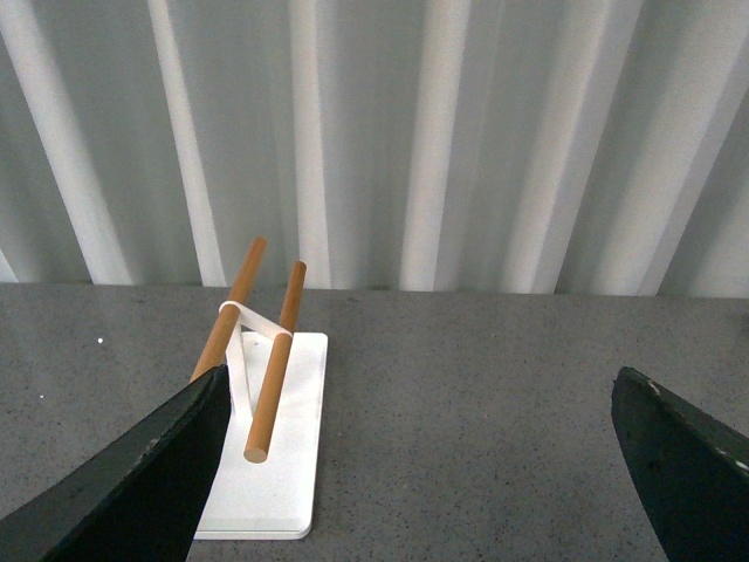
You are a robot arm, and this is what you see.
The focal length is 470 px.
Along the gripper's pointing direction, would the white tray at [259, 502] lie beyond a 0.4 meters advance?
nope
how far left right up down to get on the white tray
(in m) Use signs: + is right and up.
[-0.104, -0.278]
